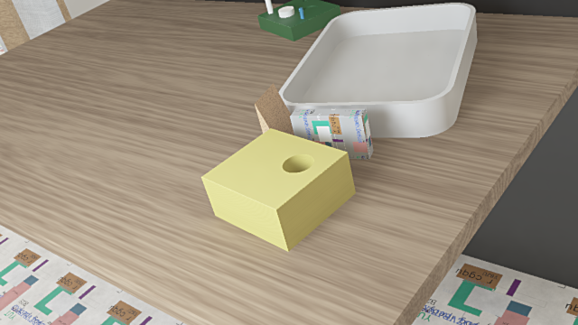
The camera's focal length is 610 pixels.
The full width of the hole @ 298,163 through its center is 4 cm.
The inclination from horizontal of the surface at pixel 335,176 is 90°.
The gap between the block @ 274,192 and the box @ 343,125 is 3 cm.
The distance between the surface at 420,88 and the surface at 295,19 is 42 cm.
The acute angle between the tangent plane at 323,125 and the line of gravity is 0°.
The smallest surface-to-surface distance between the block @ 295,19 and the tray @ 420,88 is 10 cm.
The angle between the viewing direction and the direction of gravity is 58°.
